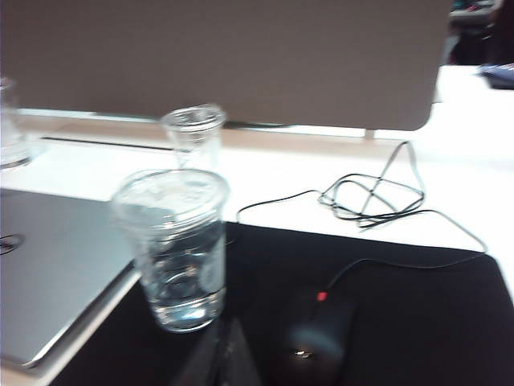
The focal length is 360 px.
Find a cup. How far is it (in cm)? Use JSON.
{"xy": [166, 209], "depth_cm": 27.1}
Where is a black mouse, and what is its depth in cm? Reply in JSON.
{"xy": [307, 349], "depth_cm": 26.9}
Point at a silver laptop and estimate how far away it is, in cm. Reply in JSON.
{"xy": [65, 251], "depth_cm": 41.0}
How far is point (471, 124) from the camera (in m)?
0.76
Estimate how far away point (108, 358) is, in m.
0.30
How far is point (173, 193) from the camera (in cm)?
28.9
